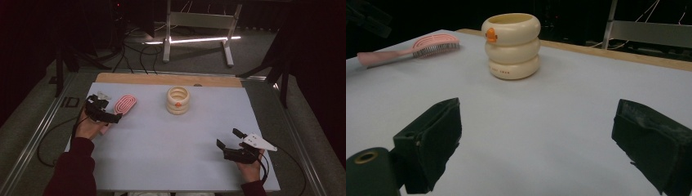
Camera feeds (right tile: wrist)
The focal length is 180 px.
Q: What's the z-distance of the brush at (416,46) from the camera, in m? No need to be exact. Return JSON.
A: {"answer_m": 0.44}
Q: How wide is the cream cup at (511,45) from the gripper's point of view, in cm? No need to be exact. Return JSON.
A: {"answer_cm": 10}
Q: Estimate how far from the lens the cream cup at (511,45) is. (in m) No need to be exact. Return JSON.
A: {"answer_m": 0.28}
